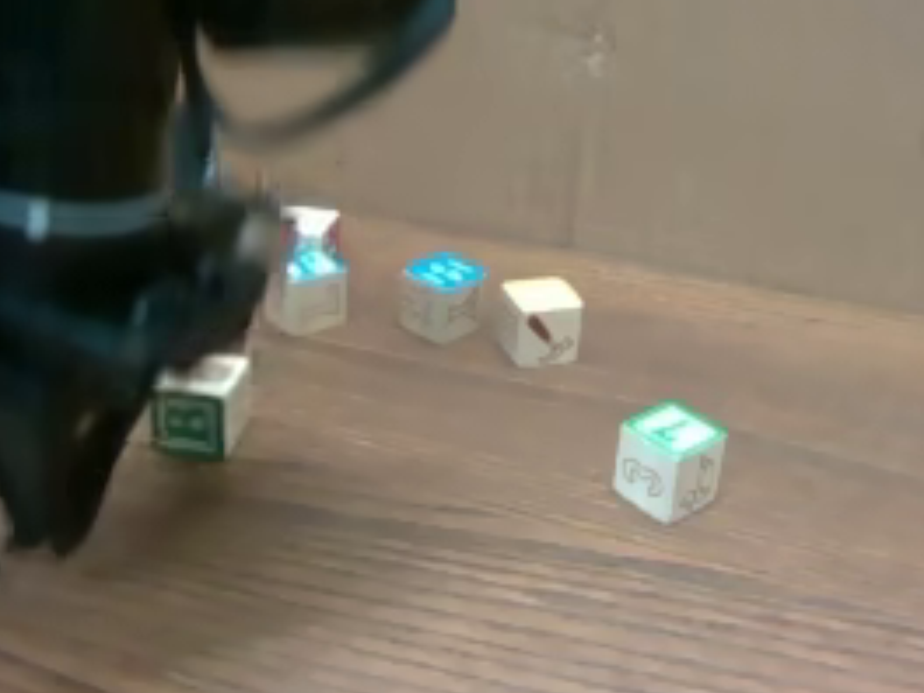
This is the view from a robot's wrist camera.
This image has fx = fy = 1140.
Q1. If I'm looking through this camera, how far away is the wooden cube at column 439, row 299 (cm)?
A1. 53.3

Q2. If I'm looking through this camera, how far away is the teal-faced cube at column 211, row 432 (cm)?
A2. 43.8

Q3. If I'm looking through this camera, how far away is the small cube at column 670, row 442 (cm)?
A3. 41.9

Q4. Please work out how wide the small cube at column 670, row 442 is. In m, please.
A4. 0.039

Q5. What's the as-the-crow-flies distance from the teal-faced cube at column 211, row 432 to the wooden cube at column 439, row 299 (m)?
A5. 0.136

